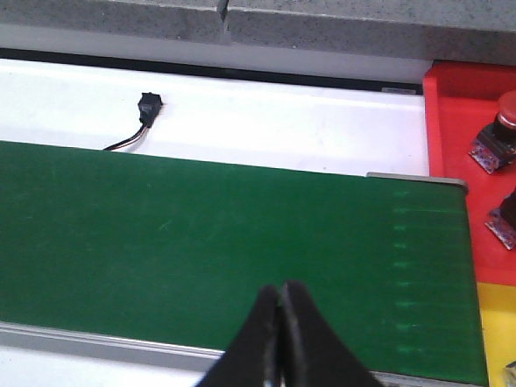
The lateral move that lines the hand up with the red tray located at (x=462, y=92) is 19.3 centimetres right.
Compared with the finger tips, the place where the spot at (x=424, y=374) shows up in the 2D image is lower.
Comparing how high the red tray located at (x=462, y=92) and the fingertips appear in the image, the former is higher.
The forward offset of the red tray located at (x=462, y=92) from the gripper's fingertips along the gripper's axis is 38.3 centimetres.
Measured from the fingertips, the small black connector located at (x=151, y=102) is 40.6 centimetres away.
